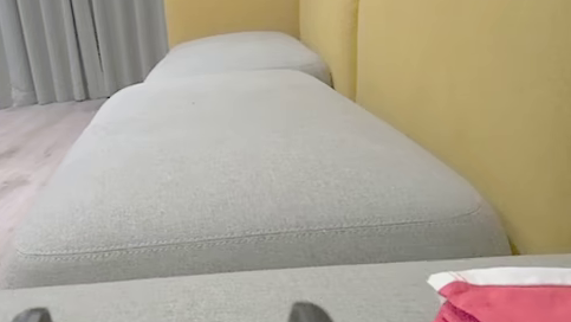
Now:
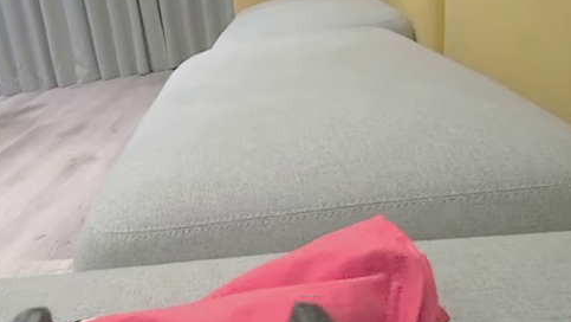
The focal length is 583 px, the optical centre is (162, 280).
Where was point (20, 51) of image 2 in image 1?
out of view
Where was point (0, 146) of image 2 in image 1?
out of view
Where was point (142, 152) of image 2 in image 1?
[68, 178]
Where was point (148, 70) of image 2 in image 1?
[84, 97]
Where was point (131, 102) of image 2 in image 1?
[66, 127]
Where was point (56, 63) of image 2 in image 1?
out of view
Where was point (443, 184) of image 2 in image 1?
[336, 217]
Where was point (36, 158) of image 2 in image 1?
out of view
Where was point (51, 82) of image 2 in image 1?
out of view
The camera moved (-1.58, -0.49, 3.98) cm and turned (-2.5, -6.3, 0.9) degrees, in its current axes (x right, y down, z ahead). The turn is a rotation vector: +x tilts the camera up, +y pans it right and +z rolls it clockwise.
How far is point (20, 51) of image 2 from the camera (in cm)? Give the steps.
Same point in image 1: out of view, so can't triangulate
Depth ≈ 367.2 cm
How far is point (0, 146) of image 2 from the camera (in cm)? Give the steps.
Same point in image 1: out of view, so can't triangulate
Depth ≈ 254.3 cm
